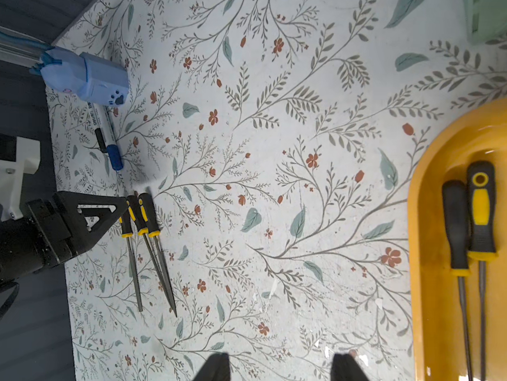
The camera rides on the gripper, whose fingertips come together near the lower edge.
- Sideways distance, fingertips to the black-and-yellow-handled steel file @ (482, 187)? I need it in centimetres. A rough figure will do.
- 13 cm right
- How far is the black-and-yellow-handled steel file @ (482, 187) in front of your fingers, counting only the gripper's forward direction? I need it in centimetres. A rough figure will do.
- Roughly 11 cm
